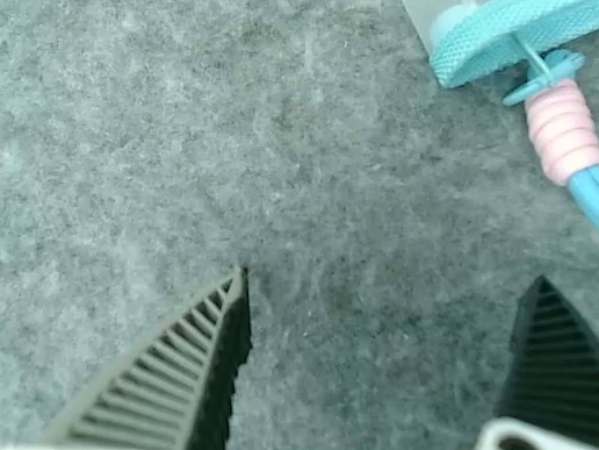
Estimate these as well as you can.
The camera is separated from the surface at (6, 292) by 16.5 cm.
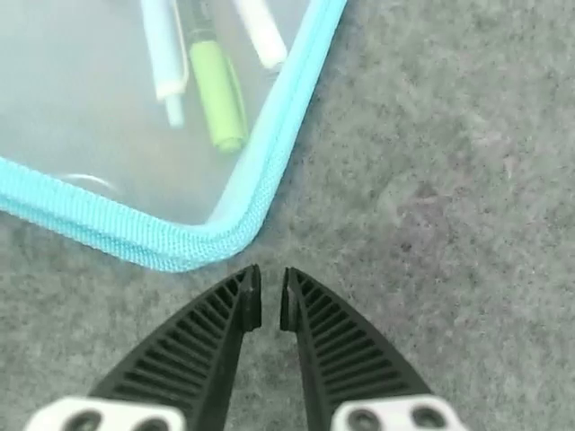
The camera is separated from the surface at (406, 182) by 16.9 cm.
